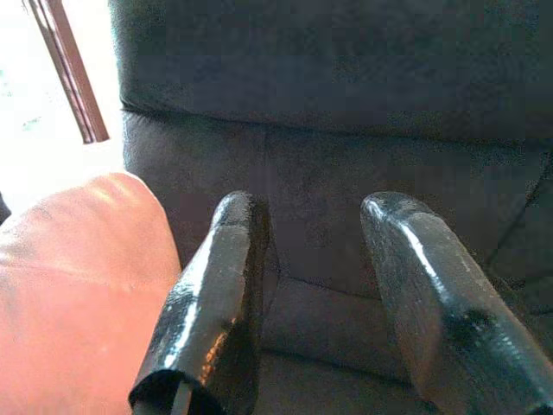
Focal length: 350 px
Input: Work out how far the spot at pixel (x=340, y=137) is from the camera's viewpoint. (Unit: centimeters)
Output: 38.9 cm or so.
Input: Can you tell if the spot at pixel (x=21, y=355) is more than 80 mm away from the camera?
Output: Yes.
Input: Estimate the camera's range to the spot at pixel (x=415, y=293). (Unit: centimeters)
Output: 6.6 cm or so.
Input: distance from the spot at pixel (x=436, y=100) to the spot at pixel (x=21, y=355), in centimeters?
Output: ~37.4 cm
